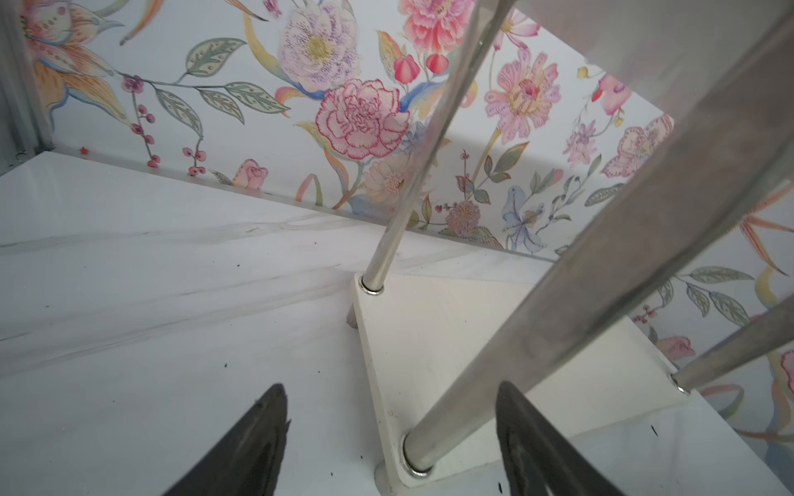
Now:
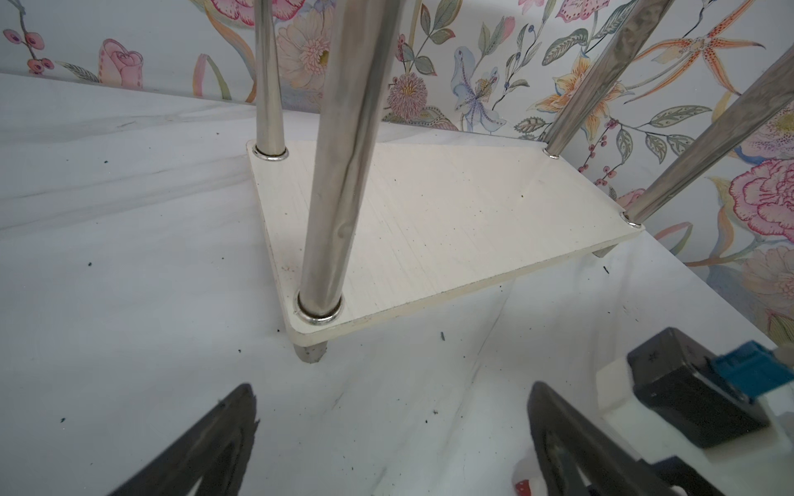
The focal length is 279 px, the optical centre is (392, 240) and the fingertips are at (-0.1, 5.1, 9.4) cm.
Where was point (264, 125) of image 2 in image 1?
[375, 270]
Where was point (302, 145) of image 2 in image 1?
[392, 279]
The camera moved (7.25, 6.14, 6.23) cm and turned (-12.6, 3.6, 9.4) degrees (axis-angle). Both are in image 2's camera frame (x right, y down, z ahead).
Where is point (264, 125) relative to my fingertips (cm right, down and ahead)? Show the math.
Same point in image 1: (375, 270)
Lens distortion: small
Without the rotation = (375, 270) rotated by (12.6, -3.6, -9.4) degrees = (357, 212)
Disparity in x = 357 - 264 = 93 px
Pixels from centre = 357 - 392 = -35 px
Depth = (focal length * move right - pixels from centre * move ahead) / disparity = (279 * 7.25 - (-35) * 6.23) / 93 = (2022.75 - (-218.05)) / 93 = 2240.8 / 93 = 24.1 cm
Right of the camera ≈ -11.1 cm
Down from the camera ≈ -9.3 cm
From the fingertips = (right, down, depth) - fingertips = (-11.1, -9.3, 24.1) - (-0.1, 5.1, 9.4) = (-11.0, -14.4, 14.7) cm
If I closed now, would that point be between the fingertips? no
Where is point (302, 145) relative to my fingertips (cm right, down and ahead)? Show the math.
Same point in image 1: (392, 279)
Lens distortion: small
Without the rotation = (392, 279) rotated by (12.6, -3.6, -9.4) degrees = (376, 219)
Disparity in x = 376 - 302 = 74 px
Pixels from centre = 376 - 392 = -16 px
Depth = (focal length * move right - pixels from centre * move ahead) / disparity = (279 * 7.25 - (-16) * 6.23) / 74 = (2022.75 - (-99.68)) / 74 = 2122.43 / 74 = 28.7 cm
Right of the camera ≈ -9.3 cm
Down from the camera ≈ -9.1 cm
From the fingertips = (right, down, depth) - fingertips = (-9.3, -9.1, 28.7) - (-0.1, 5.1, 9.4) = (-9.2, -14.2, 19.3) cm
If I closed now, would that point be between the fingertips? no
